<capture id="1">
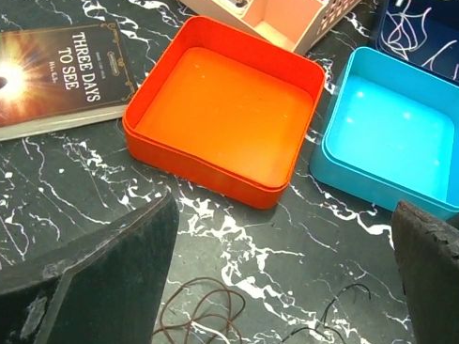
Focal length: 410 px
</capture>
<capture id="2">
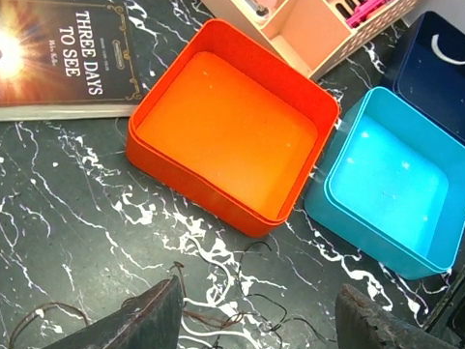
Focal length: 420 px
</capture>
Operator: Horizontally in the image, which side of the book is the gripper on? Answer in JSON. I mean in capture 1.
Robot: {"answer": "right"}
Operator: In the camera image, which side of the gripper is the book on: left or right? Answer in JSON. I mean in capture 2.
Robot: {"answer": "left"}
